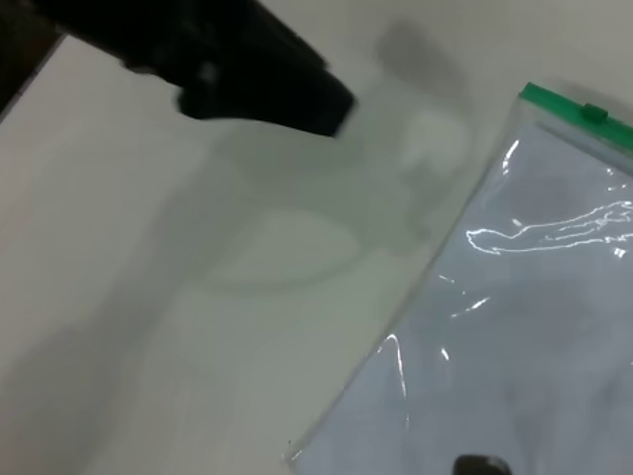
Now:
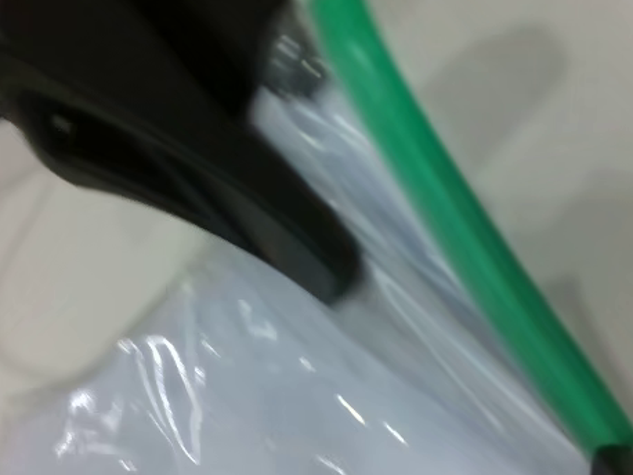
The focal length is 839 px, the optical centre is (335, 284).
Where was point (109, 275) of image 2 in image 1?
[354, 308]
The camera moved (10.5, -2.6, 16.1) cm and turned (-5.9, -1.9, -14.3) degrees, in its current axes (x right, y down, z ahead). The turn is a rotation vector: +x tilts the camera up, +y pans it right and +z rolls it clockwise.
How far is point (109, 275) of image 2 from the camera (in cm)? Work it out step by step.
Match in image 1: (354, 308)
Lens distortion: small
Corrected for the turn = (354, 308) rotated by (5.9, 1.9, 14.3) degrees = (386, 230)
Shift in x = 386 - 109 = 277 px
Pixels from centre = 386 - 335 = 51 px
Depth = (focal length * move right - pixels from centre * move ahead) / shift = (839 * 10.5 - 51 * 16.1) / 277 = (8809.5 - 821.1) / 277 = 7988.4 / 277 = 28.8 cm
